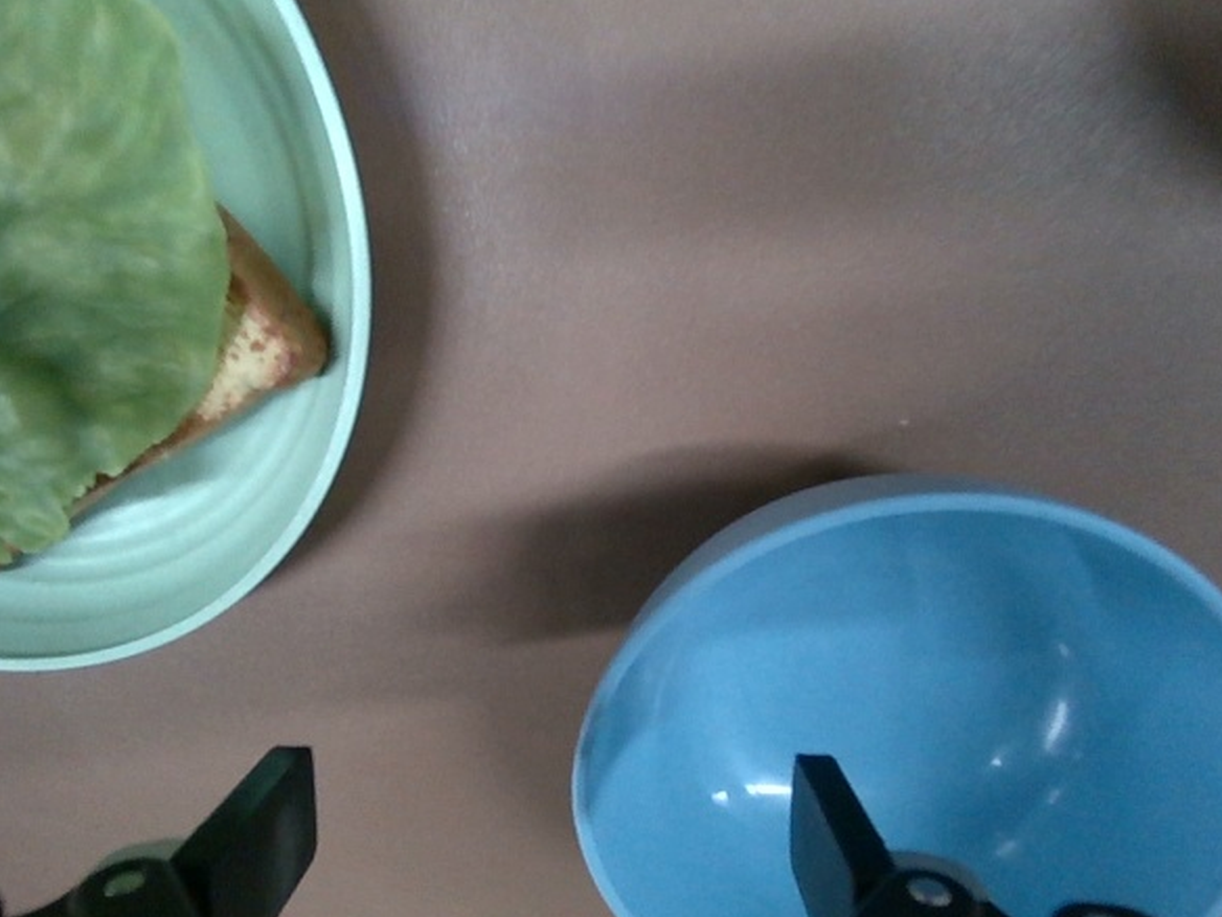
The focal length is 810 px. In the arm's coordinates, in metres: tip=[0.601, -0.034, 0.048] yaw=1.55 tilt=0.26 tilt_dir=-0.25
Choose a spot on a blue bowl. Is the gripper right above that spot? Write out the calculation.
Blue bowl: at (1032, 691)
Going straight down, the gripper lands at: (577, 655)
Error right in the image ≈ 0.113 m
Error up in the image ≈ -0.001 m
Image right, in the arm's axes = (cos(yaw), sin(yaw)) = (cos(1.55), sin(1.55)) = (0.021, 1.000)
Image up, in the arm's axes = (-sin(yaw), cos(yaw)) = (-1.000, 0.021)
Move = error right × image right + error up × image up = 0.113 × (0.021, 1.000) + (-0.001) × (-1.000, 0.021) = (0.003, 0.113) m
Goal = tip + move = (0.601, -0.034) + (0.003, 0.113) = (0.604, 0.079) m
Length of the move = √(0.003² + 0.113²) = 0.113 m
Lined up (within 0.02 m)? 0.113 ≥ 0.02, so no
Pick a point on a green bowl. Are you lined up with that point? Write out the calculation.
Green bowl: at (191, 532)
Going straight down, the gripper lands at: (577, 655)
Error right in the image ≈ -0.095 m
Error up in the image ≈ 0.038 m
Image right, in the arm's axes = (cos(yaw), sin(yaw)) = (cos(1.55), sin(1.55)) = (0.021, 1.000)
Image up, in the arm's axes = (-sin(yaw), cos(yaw)) = (-1.000, 0.021)
Move = error right × image right + error up × image up = -0.095 × (0.021, 1.000) + 0.038 × (-1.000, 0.021) = (-0.040, -0.094) m
Goal = tip + move = (0.601, -0.034) + (-0.040, -0.094) = (0.561, -0.128) m
Length of the move = √((-0.040)² + (-0.094)²) = 0.102 m
Lined up (within 0.02 m)? 0.102 ≥ 0.02, so no
